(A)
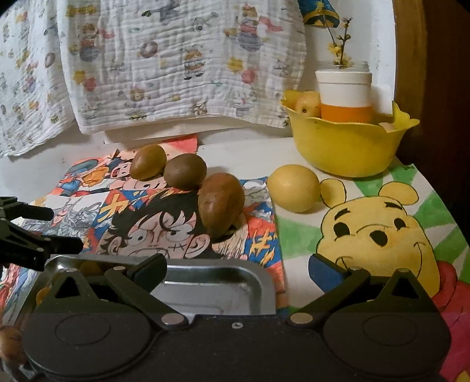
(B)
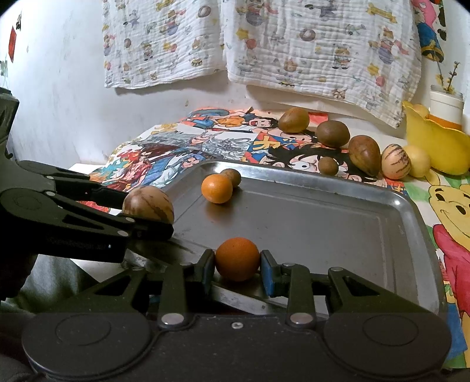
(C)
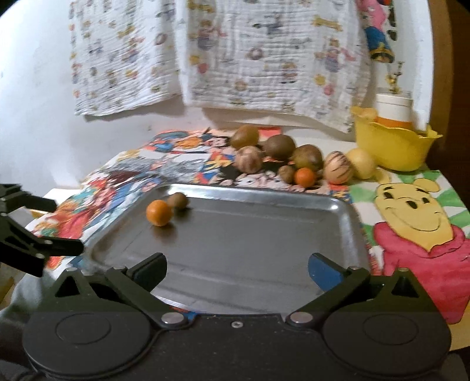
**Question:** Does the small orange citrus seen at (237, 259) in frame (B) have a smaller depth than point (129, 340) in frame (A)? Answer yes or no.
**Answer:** no

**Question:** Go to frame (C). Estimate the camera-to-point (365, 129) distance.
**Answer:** 352mm

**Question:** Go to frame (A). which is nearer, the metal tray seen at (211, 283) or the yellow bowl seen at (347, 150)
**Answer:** the metal tray

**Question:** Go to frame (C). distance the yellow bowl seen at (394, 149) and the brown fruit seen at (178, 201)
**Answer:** 383mm

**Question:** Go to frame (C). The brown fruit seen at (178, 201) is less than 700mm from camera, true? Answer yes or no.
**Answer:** yes

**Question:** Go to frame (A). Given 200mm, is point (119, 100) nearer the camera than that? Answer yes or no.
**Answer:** no

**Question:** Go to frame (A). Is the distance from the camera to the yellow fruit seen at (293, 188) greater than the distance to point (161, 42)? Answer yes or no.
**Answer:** no

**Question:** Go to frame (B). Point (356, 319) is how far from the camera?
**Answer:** 50mm

